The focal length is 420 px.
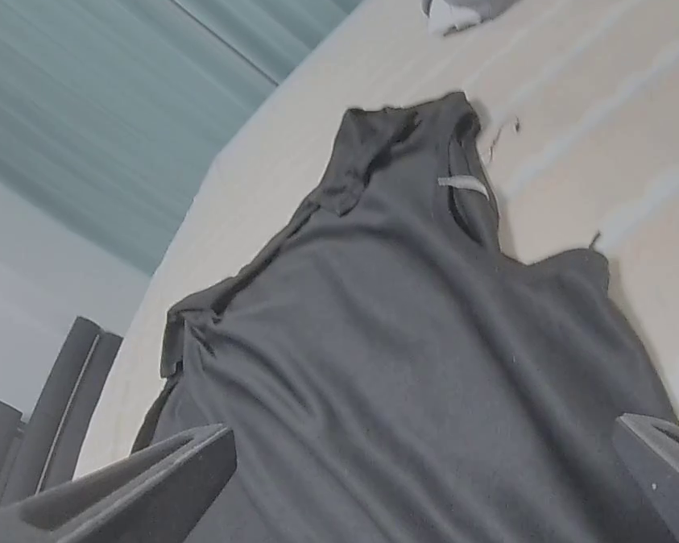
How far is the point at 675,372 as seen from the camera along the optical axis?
0.385ft

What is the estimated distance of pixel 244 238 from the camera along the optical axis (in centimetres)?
62.3

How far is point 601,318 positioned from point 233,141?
4.833ft

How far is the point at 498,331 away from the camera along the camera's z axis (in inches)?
7.05

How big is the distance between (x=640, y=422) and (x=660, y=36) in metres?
0.239

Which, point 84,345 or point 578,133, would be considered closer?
point 578,133

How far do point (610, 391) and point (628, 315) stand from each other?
0.114ft

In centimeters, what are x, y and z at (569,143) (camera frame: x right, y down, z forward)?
(13.2, -7.3, 20.9)

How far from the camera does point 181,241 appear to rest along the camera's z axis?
112.8 centimetres

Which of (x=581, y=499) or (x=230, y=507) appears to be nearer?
(x=581, y=499)

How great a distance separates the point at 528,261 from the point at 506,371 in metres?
0.062

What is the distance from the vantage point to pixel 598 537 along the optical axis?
10.8 cm

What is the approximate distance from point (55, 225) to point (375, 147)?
2702mm

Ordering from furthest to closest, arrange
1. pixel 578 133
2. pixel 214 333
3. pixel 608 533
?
pixel 214 333
pixel 578 133
pixel 608 533

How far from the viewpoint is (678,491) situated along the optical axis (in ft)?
0.189

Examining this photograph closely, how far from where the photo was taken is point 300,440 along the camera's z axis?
0.263 meters

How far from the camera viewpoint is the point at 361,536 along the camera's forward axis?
0.194 metres

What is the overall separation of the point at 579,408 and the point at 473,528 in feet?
0.211

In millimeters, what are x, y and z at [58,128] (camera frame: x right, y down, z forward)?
(-1486, -687, 1915)

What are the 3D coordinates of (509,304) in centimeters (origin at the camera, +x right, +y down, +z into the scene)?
(7.7, 1.7, 18.0)

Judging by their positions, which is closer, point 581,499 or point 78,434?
point 581,499

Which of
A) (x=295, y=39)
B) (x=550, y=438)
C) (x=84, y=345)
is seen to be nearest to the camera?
(x=550, y=438)

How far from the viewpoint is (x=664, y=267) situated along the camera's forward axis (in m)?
0.136
